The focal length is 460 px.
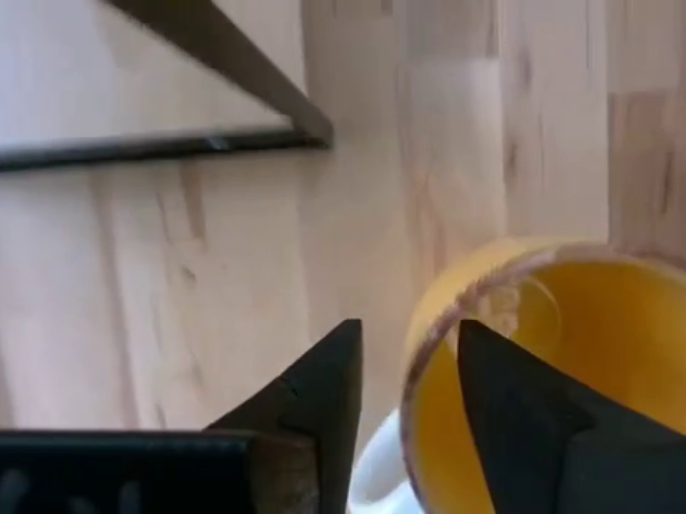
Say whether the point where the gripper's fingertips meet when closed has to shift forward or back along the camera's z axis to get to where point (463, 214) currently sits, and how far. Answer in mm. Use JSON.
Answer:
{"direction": "forward", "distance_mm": 91}

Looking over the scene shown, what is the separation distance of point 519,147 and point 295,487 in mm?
182

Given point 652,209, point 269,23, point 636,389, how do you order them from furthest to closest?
point 652,209 > point 269,23 > point 636,389

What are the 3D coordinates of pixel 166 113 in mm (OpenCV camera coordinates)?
(-61, -50, 164)

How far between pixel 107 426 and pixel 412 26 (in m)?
0.233

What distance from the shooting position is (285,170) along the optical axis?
0.207m

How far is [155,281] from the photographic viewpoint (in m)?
0.220

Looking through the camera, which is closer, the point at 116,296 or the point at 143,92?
the point at 143,92

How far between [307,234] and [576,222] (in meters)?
0.117

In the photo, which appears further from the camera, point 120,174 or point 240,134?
point 120,174

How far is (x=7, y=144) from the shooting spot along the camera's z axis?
0.567 feet

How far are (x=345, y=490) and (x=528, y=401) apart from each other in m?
0.034

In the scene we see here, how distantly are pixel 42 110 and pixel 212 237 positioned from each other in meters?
0.078

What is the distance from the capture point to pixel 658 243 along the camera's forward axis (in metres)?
0.189

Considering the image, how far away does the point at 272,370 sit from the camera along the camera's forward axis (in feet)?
0.714

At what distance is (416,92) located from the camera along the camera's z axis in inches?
7.72

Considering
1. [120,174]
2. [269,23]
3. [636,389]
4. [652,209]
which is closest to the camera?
[636,389]

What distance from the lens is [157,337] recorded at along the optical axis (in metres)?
0.223

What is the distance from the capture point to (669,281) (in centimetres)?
10.4

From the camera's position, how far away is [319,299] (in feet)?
0.693

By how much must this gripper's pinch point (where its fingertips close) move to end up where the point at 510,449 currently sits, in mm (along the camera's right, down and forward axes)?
(10, 12, -33)

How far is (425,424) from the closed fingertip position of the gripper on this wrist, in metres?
0.022

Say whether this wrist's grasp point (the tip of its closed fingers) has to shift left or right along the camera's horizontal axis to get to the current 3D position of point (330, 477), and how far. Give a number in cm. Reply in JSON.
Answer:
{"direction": "left", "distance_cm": 1.9}

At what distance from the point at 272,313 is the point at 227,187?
0.060m

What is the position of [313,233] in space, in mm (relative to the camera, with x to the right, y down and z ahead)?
(-13, -11, 208)

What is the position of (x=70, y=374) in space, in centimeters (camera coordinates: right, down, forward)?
(-13.1, 5.7, 23.1)

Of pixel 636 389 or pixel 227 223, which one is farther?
pixel 227 223
